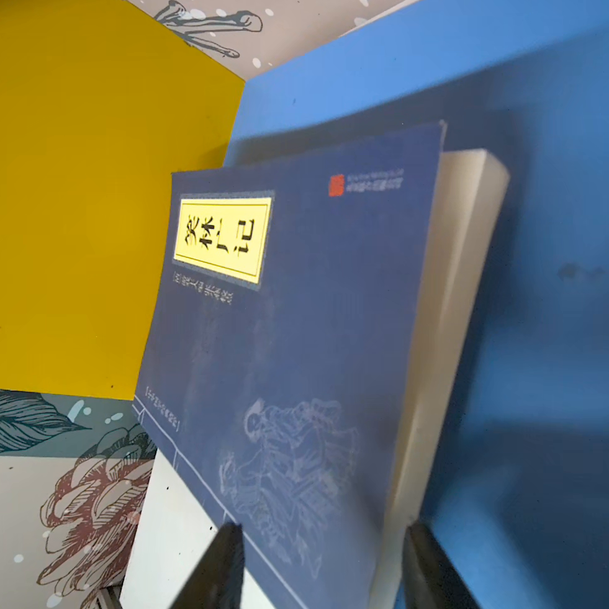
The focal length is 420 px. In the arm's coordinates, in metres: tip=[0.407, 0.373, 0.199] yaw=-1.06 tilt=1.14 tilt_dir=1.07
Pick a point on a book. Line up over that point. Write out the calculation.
Book: pixel (322, 264)
Going straight down, the gripper lands at: (361, 538)
Gap right in the picture ~ -0.002 m
Gap up in the picture ~ 0.069 m
Picture right, in the arm's axes = (cos(yaw), sin(yaw)) = (cos(-1.06), sin(-1.06)) = (0.489, -0.872)
Picture up, in the arm's axes = (-sin(yaw), cos(yaw)) = (0.872, 0.489)
Move = gap right * picture right + gap up * picture up = -0.002 * (0.489, -0.872) + 0.069 * (0.872, 0.489) = (0.059, 0.035) m
Target = tip + move = (0.407, 0.373) + (0.059, 0.035) = (0.466, 0.408) m
Distance to move = sqrt(0.059**2 + 0.035**2) = 0.069 m
Lined up to begin with (within 0.02 m)? 0.069 >= 0.02, so no
